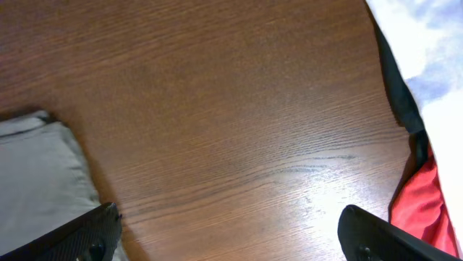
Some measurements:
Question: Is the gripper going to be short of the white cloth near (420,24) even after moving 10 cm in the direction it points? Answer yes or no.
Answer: yes

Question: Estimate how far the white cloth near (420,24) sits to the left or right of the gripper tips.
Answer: From here, 0.182 m to the right.

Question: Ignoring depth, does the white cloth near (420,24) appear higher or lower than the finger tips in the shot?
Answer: In the shot, the white cloth near (420,24) appears higher than the finger tips.

